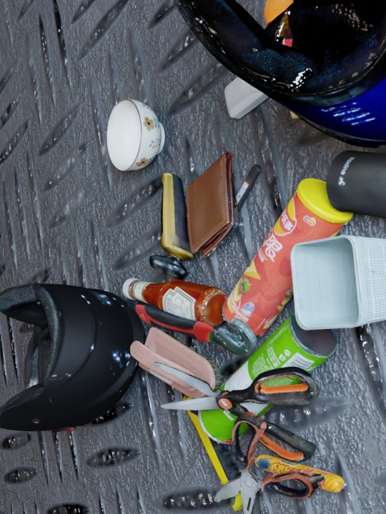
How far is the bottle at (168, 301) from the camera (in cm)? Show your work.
Opposite edges: (124, 282), (222, 310)
Physical span parallel to the image plane ~ 15.4 cm
Span in pixels = sqrt((222 - 124)**2 + (310 - 282)**2) = 102 px
Focal length ~ 660 px
Distance = focal length * physical span / span in pixels = 660 * 15.4 / 102 = 99.6 cm
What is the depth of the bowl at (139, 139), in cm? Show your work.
Opposite edges: (133, 99), (133, 170)
Physical span parallel to the image plane ~ 11.5 cm
Span in pixels = 170 - 99 = 71 px
Distance = focal length * physical span / span in pixels = 660 * 11.5 / 71 = 106.9 cm
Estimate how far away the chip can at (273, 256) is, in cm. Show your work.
Opposite edges: (326, 184), (225, 320)
Physical span parallel to the image plane ~ 20.7 cm
Span in pixels = sqrt((326 - 225)**2 + (320 - 184)**2) = 169 px
Distance = focal length * physical span / span in pixels = 660 * 20.7 / 169 = 80.8 cm
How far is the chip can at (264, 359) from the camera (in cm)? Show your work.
Opposite edges: (213, 441), (326, 329)
Physical span parallel to the image plane ~ 20.2 cm
Span in pixels = sqrt((326 - 213)**2 + (441 - 329)**2) = 159 px
Distance = focal length * physical span / span in pixels = 660 * 20.2 / 159 = 83.8 cm
